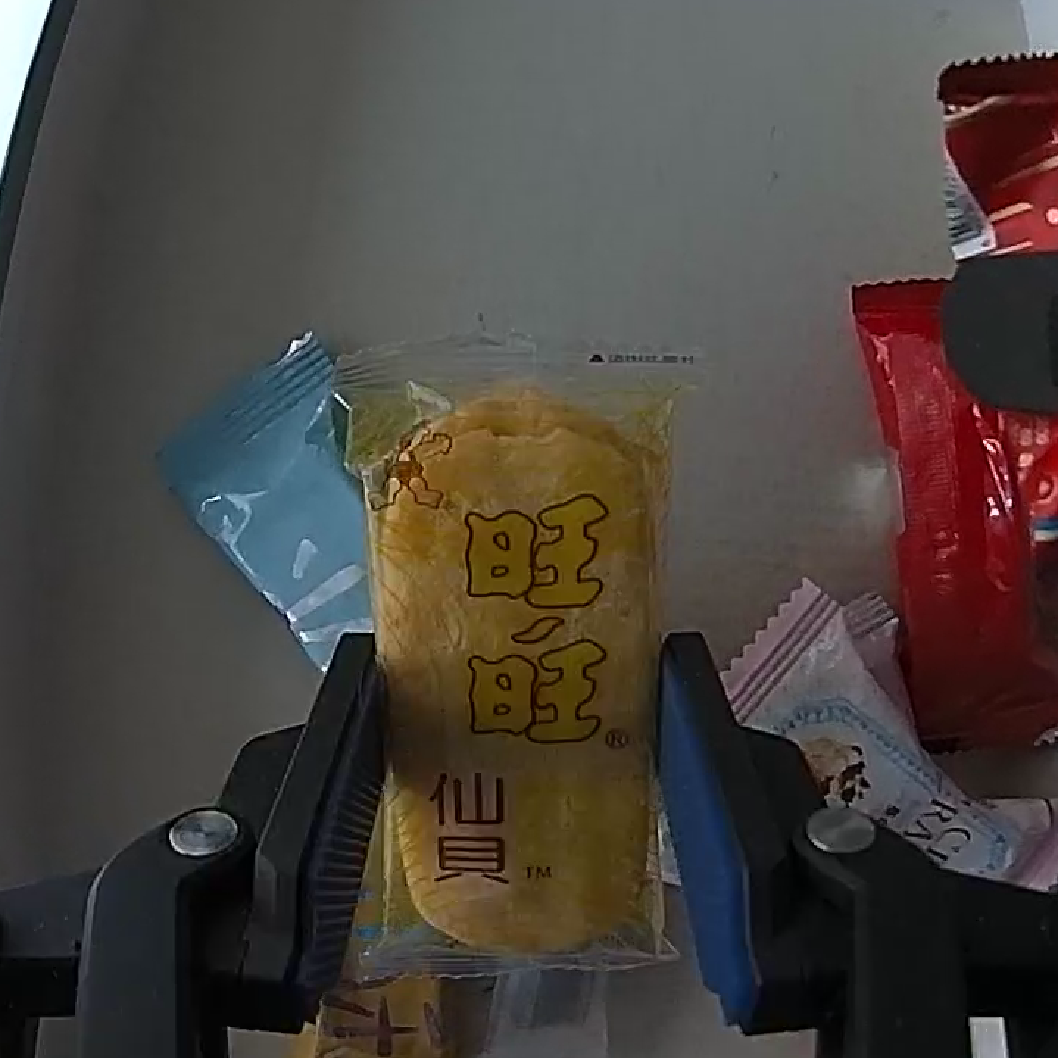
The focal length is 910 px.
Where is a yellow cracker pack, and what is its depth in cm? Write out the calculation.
Location: (503, 651)
Opposite edges: (379, 658), (654, 665)
Size in pixels = √((654 − 379)² + (665 − 658)²) = 275 px
Physical size ≈ 3.4 cm
Distance = focal length × physical size ÷ size in pixels = 910 × 3.4 ÷ 275 = 11.3 cm
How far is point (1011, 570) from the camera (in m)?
0.153
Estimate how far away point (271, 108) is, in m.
0.165
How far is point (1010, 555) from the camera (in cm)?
15.3
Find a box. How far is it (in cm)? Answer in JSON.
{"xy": [540, 18], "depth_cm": 17.1}
